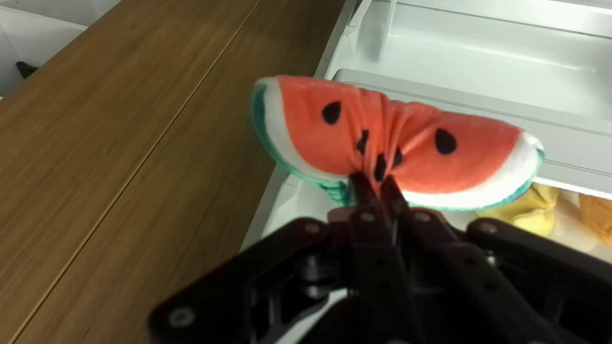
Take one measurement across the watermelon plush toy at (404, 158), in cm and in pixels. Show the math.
Actual span ≈ 11.5 cm
Edge pixels: (252, 122), (528, 188)
Apparent span = sqrt((528 - 252)^2 + (188 - 122)^2) = 284 px
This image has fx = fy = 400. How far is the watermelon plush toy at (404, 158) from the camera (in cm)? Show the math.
Distance from the camera = focal length * actual span / apparent span = 400 * 11.5 / 284 = 16.2 cm
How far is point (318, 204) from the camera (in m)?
0.447
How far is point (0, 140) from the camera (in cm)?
72.7
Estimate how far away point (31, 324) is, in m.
0.519
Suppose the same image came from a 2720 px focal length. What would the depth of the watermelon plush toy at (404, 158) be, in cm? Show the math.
Distance from the camera = focal length * actual span / apparent span = 2720 * 11.5 / 284 = 110.1 cm
